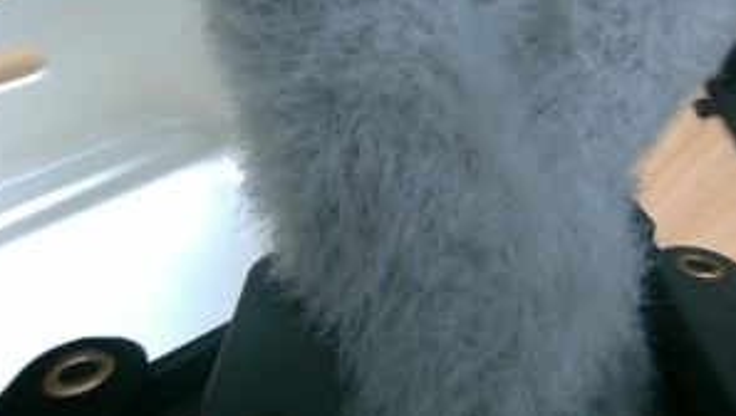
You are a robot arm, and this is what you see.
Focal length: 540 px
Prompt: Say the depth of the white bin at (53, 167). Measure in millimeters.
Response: 254

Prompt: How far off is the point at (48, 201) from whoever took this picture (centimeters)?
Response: 24.9

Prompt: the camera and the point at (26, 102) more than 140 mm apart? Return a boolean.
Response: true

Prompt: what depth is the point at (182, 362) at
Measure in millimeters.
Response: 73

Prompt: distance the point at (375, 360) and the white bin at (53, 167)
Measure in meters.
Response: 0.239

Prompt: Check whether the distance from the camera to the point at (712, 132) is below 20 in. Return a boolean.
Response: true

